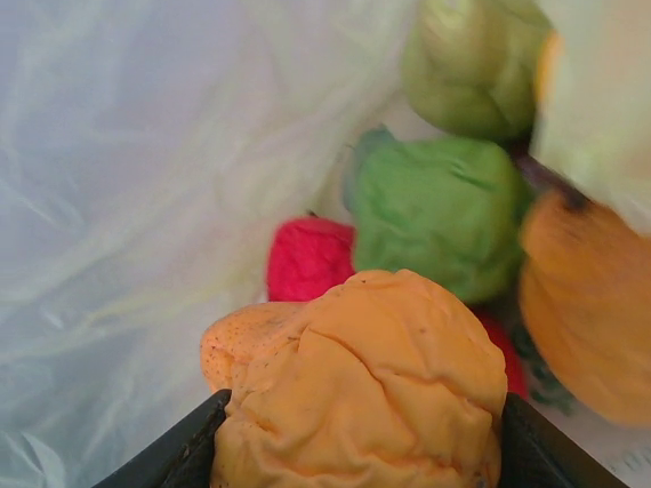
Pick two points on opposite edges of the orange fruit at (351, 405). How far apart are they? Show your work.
Actual size: about 5.1 cm
Endpoints: (227, 405), (504, 405)
Size in the image = 504 - 227 = 277 px
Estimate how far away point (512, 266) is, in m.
0.15
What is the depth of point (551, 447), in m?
0.07
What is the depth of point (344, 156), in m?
0.27
